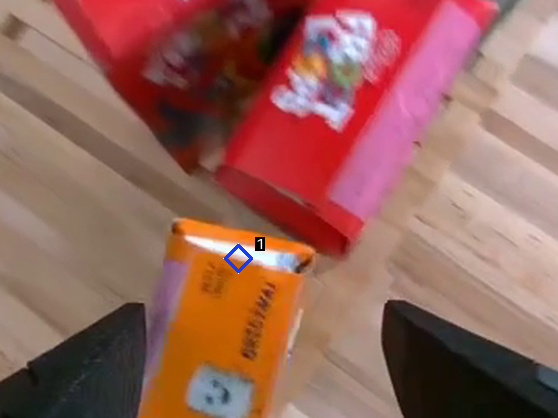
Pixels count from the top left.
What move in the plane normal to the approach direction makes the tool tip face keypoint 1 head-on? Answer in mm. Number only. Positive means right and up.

(-7, +11)

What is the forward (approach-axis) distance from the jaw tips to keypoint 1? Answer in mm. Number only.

9

